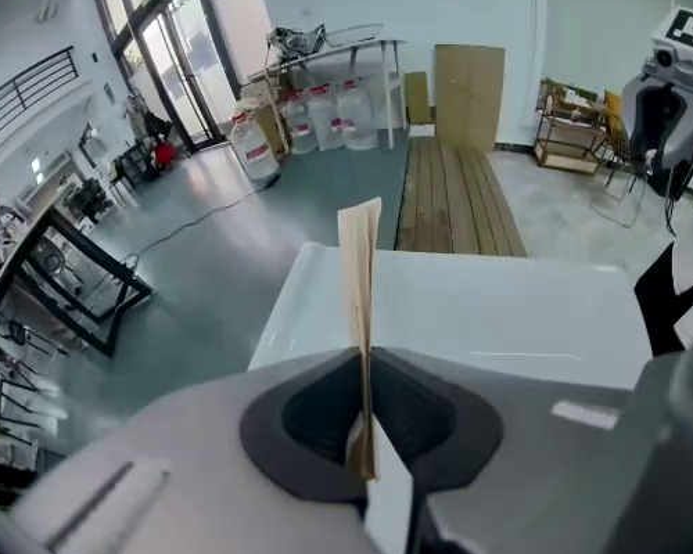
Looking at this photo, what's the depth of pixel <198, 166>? 7.7 ft
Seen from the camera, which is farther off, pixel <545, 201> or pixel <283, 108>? Pixel <283, 108>
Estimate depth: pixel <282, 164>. 5.5 ft
